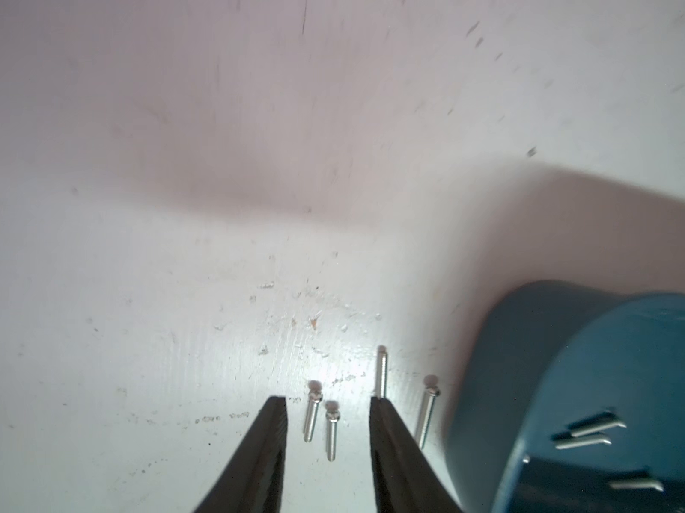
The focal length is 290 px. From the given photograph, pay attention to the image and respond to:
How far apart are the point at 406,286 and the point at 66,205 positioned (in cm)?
19.9

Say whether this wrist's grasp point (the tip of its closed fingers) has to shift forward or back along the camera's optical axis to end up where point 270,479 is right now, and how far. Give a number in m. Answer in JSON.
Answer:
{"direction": "back", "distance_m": 0.020}

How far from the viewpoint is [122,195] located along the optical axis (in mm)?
152

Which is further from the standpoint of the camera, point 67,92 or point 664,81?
point 664,81

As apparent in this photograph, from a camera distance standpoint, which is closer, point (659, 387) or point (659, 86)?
point (659, 86)

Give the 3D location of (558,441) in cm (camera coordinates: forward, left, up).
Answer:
(20.8, -14.7, -11.9)

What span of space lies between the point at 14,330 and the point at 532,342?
0.924 ft

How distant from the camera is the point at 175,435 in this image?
179 mm

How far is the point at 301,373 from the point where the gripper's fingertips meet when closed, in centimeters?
9.0

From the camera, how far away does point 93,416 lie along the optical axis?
172 mm

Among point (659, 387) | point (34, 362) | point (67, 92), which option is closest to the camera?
point (67, 92)

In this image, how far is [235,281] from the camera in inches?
6.59

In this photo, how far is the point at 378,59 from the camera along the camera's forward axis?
157 mm

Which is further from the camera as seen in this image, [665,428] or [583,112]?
[665,428]

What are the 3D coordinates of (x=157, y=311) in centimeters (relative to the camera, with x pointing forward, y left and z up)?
(16.5, 11.1, -3.0)

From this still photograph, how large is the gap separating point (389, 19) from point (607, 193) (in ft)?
0.533

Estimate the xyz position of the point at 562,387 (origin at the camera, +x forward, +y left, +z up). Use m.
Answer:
(0.201, -0.146, -0.081)

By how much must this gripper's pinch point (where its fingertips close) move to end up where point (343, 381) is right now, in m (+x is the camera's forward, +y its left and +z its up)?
(0.090, -0.006, -0.025)

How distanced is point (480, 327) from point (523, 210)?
0.236ft

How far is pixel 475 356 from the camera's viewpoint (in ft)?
0.607

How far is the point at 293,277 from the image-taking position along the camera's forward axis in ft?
0.560

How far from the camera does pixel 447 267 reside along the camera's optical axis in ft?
0.592

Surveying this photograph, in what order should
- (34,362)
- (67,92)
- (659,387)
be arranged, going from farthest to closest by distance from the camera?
(659,387)
(34,362)
(67,92)

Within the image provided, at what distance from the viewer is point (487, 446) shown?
14.8cm

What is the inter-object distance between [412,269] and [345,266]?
1.61 inches

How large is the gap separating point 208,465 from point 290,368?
8.4 centimetres

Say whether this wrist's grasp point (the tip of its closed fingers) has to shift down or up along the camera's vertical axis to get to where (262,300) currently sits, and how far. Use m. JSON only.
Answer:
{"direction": "up", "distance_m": 0.024}
